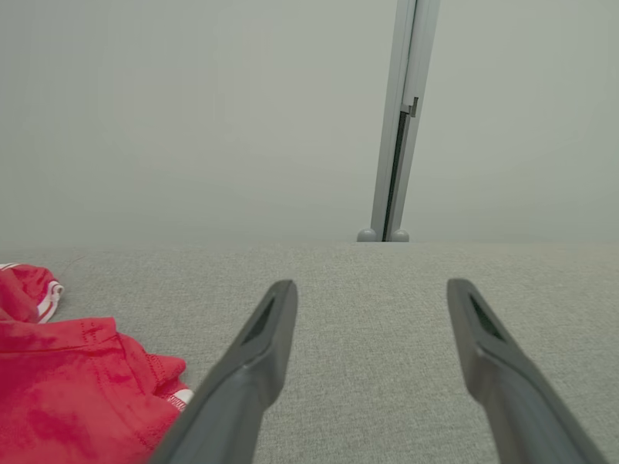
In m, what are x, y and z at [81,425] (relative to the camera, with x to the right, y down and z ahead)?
(-0.103, 0.088, 0.183)

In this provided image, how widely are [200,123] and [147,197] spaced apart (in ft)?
0.542

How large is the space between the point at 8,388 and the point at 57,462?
61 millimetres

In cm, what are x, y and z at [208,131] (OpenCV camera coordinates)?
(-16.3, -16.5, 68.4)

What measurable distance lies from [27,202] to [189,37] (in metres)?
0.391

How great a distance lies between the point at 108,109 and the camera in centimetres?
66.3

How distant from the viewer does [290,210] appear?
753 millimetres

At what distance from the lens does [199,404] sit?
0.072 metres

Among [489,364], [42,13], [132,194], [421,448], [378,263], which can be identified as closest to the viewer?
[489,364]

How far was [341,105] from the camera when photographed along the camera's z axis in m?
0.676

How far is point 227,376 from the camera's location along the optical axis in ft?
0.256

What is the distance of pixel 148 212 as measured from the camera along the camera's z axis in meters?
0.741

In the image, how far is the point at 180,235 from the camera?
76.3 cm

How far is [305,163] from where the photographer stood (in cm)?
71.4

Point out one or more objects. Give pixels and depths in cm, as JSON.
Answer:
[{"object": "garment", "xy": [4, 385], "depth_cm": 21.0}]

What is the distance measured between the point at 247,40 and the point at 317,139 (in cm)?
18.4

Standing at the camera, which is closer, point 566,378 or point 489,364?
point 489,364

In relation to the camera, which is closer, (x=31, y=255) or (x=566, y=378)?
(x=566, y=378)
